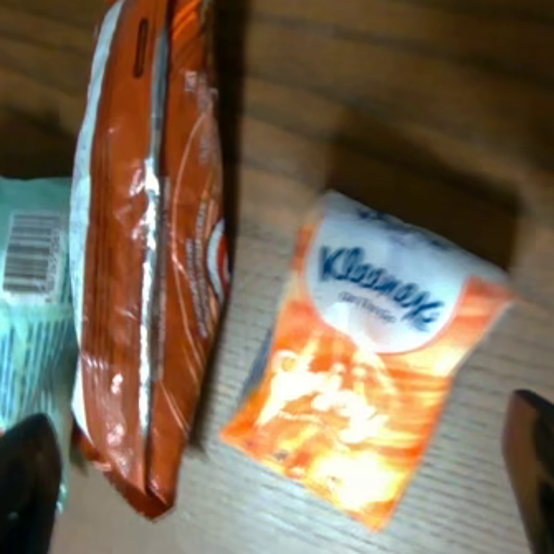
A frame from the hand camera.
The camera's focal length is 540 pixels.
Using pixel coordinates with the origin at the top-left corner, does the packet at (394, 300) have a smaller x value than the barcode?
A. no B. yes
A.
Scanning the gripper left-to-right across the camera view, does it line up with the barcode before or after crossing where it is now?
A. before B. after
A.
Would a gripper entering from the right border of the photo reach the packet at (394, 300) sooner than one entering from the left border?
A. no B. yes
B.
